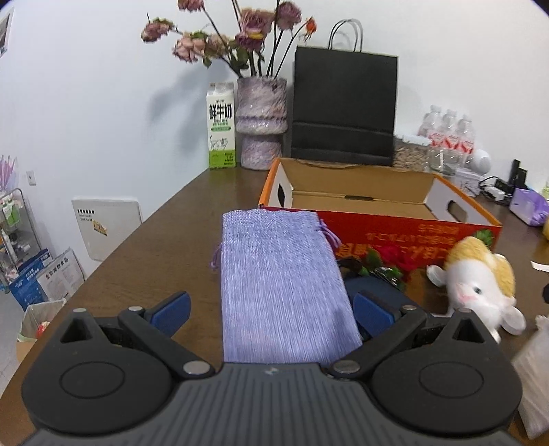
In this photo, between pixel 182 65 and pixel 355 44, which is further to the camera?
pixel 182 65

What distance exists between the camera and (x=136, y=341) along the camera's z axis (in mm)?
72

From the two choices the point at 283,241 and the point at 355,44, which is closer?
the point at 283,241

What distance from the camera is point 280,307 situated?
0.18 m

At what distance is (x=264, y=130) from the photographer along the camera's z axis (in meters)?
0.59

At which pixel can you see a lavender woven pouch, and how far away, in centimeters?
(281, 274), 19.6 centimeters

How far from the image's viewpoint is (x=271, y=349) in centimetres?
16.0

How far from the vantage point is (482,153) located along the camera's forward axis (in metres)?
0.57

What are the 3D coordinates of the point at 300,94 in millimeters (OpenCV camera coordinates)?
(66, -325, 553)

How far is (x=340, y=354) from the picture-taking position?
0.514 feet

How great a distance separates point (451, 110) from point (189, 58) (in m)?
0.72

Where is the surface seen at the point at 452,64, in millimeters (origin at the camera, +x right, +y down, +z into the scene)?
(540, -497, 506)

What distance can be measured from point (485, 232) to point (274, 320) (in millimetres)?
290

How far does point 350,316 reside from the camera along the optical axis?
0.17 m

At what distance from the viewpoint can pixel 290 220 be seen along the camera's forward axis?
0.23 metres

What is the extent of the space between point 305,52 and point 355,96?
16.4cm

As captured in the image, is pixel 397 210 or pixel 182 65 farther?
pixel 182 65

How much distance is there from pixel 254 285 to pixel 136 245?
232mm
